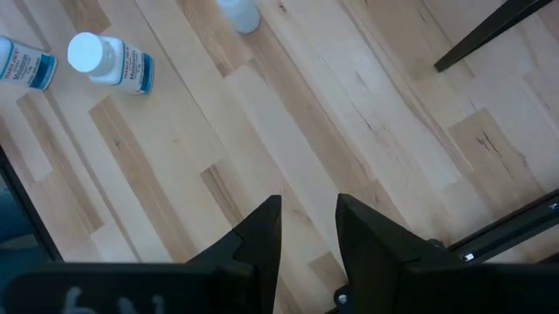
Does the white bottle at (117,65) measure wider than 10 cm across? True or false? false
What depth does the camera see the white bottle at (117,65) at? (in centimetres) 29 cm
